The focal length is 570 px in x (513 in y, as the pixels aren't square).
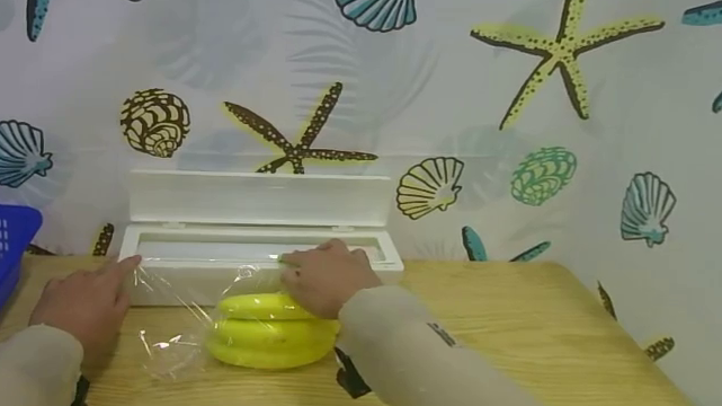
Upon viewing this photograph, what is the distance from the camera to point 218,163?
2.214 feet

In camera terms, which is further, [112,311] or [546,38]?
[546,38]

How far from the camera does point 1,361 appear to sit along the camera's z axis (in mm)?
416

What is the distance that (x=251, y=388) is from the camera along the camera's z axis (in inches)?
23.39

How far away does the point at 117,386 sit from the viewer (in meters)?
0.565

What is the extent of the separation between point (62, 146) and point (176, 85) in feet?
0.549

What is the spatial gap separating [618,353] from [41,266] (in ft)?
2.335

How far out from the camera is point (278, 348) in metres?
0.598

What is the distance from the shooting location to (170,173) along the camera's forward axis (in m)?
0.669

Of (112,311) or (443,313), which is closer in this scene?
(112,311)

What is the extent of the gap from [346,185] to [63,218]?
372 mm

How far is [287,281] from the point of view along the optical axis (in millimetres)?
582

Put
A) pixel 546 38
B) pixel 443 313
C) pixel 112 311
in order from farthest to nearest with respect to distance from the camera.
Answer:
pixel 443 313 → pixel 546 38 → pixel 112 311

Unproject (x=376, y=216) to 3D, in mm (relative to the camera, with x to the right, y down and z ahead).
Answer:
(18, 19, 763)

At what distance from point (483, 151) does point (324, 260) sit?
0.963 feet

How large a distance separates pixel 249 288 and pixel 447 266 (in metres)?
0.337

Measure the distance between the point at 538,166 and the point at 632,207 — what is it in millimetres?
117

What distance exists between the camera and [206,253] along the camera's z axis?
2.291ft

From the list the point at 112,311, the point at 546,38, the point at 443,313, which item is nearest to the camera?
the point at 112,311

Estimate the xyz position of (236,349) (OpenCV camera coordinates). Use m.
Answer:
(-0.130, 0.171, 0.591)

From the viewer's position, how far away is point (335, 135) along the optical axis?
2.276 ft

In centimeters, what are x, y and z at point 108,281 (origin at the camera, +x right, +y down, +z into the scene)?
(-25.5, 9.0, 54.6)
